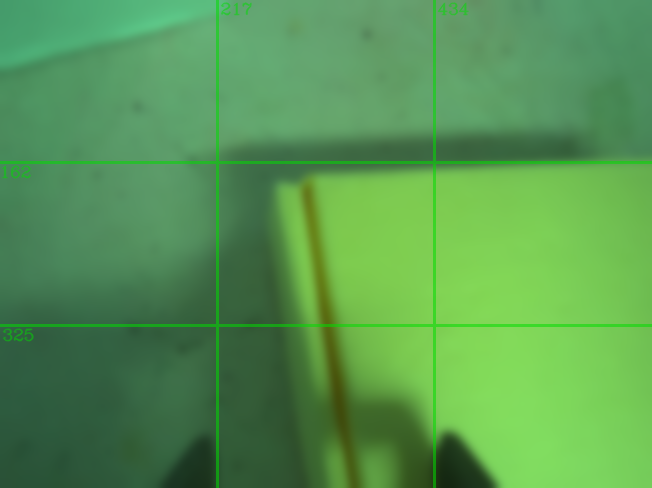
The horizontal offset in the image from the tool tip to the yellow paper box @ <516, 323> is two inches right.
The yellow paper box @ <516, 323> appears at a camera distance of five inches.
